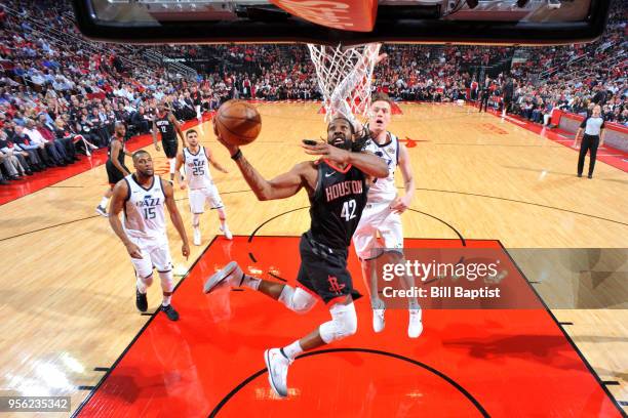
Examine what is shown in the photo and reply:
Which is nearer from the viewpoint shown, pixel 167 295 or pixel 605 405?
pixel 605 405

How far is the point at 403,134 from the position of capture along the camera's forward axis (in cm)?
1465

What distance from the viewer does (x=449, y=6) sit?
2238 millimetres

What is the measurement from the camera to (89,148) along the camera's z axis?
11.7m

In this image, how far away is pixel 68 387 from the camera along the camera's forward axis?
3.40m

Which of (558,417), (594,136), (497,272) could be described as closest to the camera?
(558,417)

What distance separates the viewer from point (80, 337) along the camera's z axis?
4.04m

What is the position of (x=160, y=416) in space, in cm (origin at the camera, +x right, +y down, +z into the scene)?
(-119, 162, 310)

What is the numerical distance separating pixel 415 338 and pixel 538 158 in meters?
9.44

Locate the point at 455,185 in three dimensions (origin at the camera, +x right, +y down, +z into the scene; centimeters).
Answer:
(311, -51, 879)

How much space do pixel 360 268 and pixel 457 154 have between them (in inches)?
306

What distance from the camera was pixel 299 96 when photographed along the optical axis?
25.3 meters

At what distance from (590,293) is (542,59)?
25.2 meters

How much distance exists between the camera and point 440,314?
14.3 feet

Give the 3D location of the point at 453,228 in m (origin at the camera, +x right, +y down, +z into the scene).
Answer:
(2.24, 0.32, 6.42)

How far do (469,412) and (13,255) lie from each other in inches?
245

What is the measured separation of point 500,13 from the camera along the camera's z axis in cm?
225

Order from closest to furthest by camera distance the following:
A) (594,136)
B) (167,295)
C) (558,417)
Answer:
1. (558,417)
2. (167,295)
3. (594,136)

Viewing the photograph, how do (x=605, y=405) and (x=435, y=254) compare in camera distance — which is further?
(x=435, y=254)

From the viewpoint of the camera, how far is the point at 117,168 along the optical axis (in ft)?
20.7

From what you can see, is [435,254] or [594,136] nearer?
[435,254]

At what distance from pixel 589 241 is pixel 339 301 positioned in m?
5.00

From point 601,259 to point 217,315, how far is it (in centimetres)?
521
